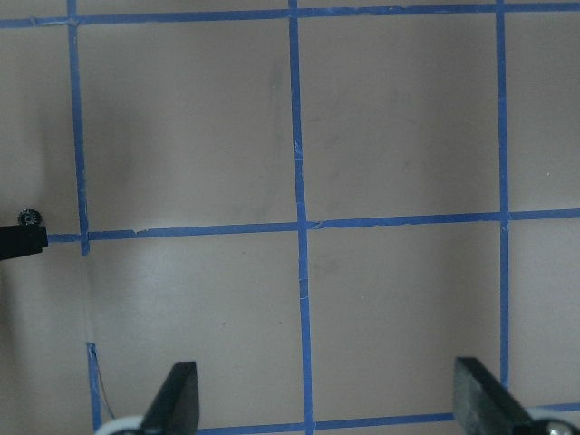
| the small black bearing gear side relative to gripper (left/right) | left |
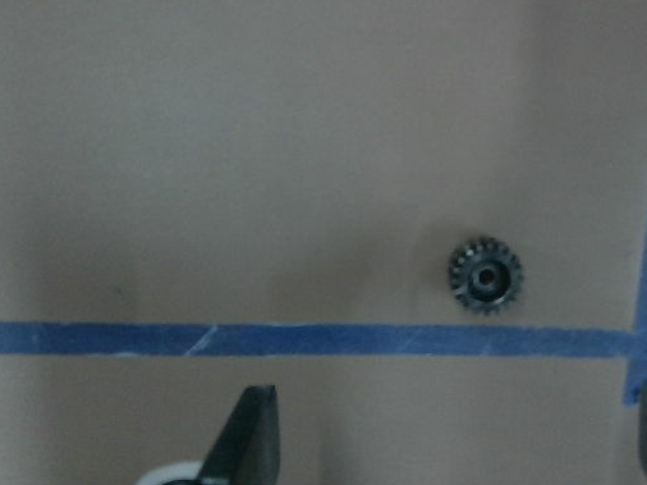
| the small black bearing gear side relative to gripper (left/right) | right |
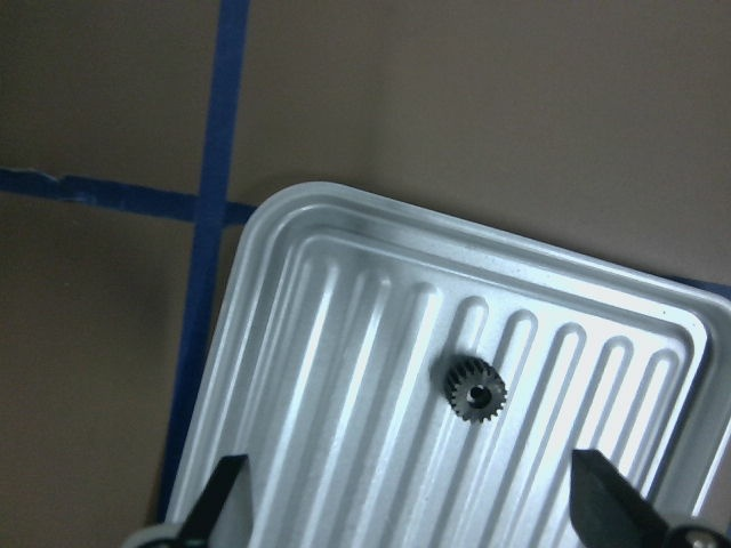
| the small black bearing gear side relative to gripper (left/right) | right |
